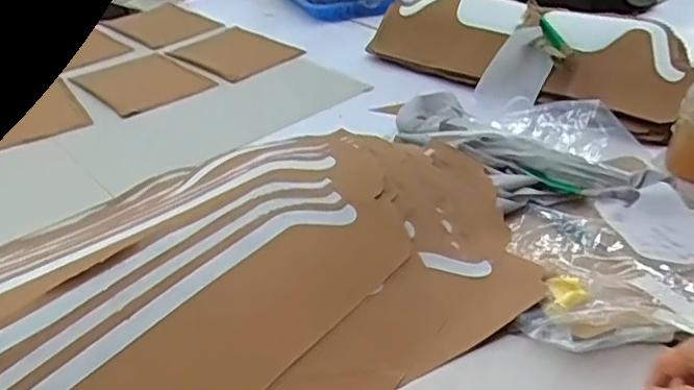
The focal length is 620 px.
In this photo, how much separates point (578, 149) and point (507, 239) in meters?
0.174

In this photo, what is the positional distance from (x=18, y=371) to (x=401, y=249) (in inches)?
11.25

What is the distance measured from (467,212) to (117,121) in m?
0.502

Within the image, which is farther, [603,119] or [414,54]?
[414,54]

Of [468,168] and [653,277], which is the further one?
[468,168]

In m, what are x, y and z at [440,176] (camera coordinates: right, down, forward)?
(0.090, -0.018, 0.596)

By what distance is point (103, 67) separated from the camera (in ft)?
3.285

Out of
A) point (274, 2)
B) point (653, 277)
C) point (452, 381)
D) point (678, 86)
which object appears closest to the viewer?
point (452, 381)

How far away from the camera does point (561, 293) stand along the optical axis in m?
0.476

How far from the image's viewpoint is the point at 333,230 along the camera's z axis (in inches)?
19.69

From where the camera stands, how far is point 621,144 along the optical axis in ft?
2.128

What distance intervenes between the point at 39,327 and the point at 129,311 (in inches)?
2.18

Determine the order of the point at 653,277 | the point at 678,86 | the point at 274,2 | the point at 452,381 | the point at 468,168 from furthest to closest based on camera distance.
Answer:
the point at 274,2 → the point at 678,86 → the point at 468,168 → the point at 653,277 → the point at 452,381

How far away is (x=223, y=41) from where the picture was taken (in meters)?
1.089

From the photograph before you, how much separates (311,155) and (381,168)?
0.069 meters

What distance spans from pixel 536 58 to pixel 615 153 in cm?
18.2

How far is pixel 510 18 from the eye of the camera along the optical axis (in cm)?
84.8

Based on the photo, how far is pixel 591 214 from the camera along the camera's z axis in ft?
1.846

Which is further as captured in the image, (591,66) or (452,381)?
(591,66)

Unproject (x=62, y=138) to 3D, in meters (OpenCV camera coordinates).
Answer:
(-0.355, -0.071, 0.768)

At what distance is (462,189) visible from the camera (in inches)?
23.00

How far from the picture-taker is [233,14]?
1333 millimetres

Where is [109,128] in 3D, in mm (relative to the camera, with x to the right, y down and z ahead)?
(-312, -87, 812)
